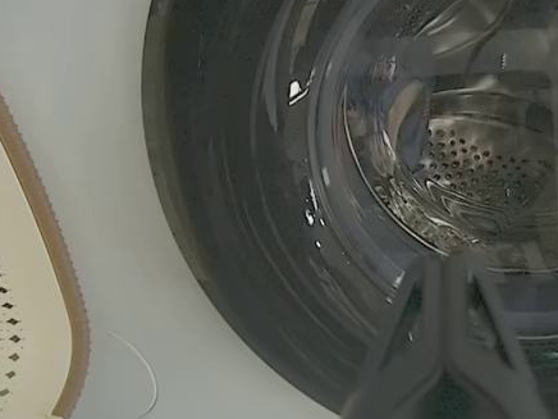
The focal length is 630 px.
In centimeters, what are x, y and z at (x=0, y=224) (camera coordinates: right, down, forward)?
(-17.4, 0.8, 47.0)

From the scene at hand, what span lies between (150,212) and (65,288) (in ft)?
0.237

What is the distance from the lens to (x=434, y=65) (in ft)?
1.300

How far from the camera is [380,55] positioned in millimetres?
396

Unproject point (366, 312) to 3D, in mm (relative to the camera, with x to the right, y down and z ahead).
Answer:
(61, 72, 445)

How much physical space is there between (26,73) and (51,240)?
0.112 metres

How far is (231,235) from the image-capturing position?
1.383 ft

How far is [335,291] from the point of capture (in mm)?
443

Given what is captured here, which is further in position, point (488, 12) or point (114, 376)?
point (114, 376)

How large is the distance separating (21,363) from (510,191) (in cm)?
35.3

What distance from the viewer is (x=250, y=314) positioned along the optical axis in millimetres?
443

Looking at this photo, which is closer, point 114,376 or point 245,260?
point 245,260

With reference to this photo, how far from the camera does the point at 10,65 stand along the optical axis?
0.471 metres

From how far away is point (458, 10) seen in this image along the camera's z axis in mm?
371

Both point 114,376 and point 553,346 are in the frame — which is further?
point 114,376

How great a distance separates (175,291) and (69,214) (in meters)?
0.094

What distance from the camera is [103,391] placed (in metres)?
0.604

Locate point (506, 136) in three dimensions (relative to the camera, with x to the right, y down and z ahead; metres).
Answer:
(0.150, -0.048, 0.401)

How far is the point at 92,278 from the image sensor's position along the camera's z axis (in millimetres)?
542

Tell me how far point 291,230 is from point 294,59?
0.113 metres
